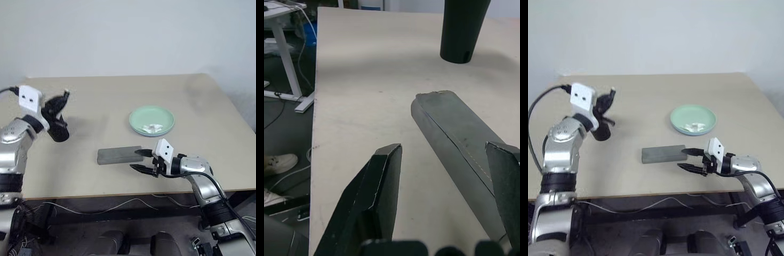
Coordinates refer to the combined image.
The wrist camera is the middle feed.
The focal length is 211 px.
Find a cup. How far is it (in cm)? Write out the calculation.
Position in the image: (463, 29)
Endpoints: (442, 29), (479, 32)
Size in pixels = √((479 - 442)² + (32 - 29)²) = 37 px
Physical size ≈ 6.2 cm
Depth = focal length × physical size / size in pixels = 211 × 6.2 / 37 = 35.4 cm
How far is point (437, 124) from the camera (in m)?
0.186
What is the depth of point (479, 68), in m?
0.364
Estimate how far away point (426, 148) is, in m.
0.203
